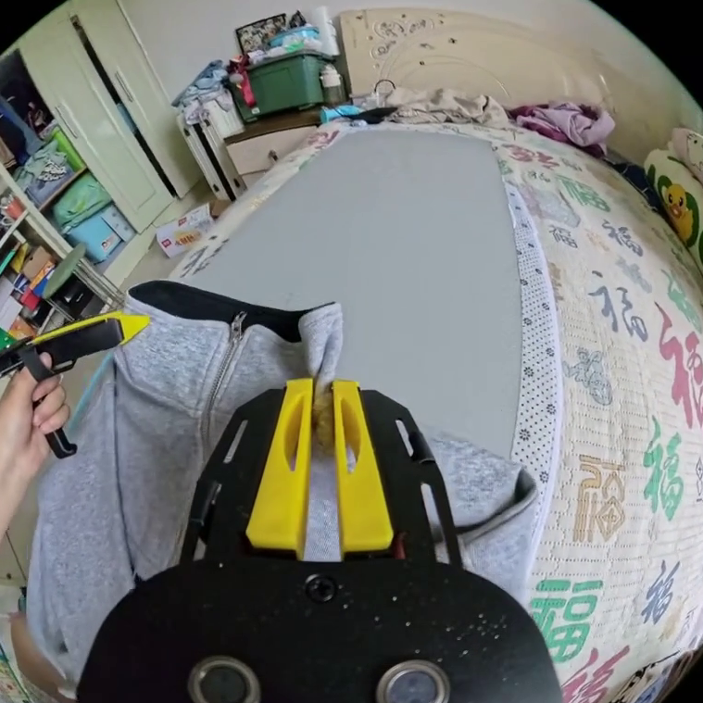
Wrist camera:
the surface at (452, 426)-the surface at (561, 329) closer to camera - The surface at (452, 426).
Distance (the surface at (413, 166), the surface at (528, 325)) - 20.4 inches.
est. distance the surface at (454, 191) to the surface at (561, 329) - 14.3 inches.
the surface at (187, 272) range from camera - 19.1 inches.
